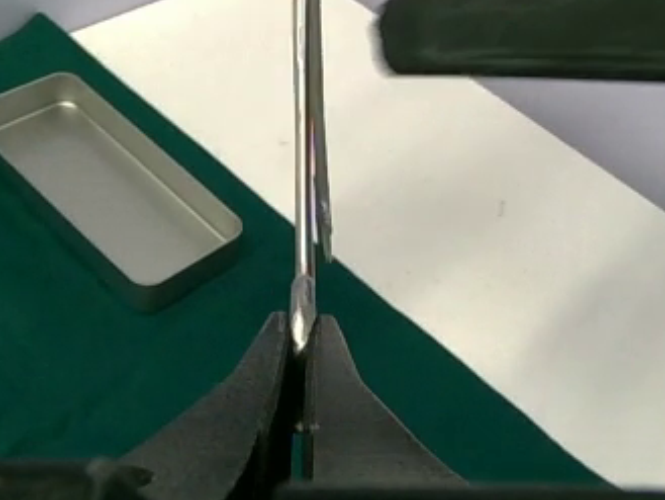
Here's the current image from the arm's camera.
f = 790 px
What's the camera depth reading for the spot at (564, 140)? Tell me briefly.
Roughly 29.2 in.

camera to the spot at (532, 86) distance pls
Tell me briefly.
Approximately 28.8 in.

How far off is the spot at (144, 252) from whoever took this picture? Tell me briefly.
Around 20.8 in.

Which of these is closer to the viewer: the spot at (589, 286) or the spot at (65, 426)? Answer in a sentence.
I'd say the spot at (65, 426).

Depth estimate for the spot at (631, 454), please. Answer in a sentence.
It's about 19.8 in away.

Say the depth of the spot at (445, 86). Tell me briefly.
Approximately 28.2 in.

